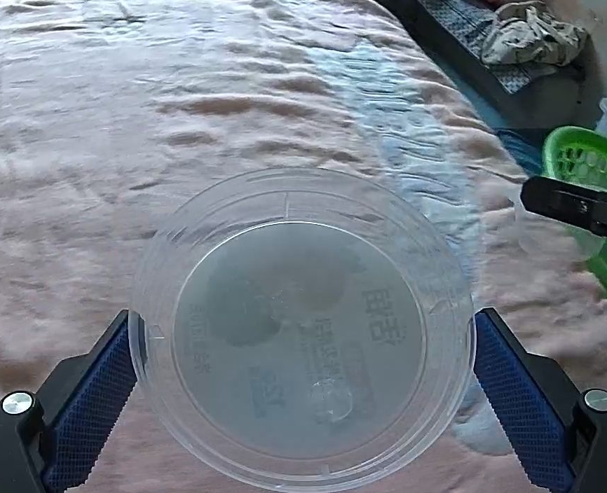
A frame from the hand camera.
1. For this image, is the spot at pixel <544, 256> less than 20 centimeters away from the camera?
Nope.
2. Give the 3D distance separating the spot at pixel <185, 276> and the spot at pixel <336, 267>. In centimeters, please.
4.4 centimeters.
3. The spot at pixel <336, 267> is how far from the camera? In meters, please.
0.127 meters.
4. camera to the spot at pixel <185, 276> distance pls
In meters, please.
0.122 meters.
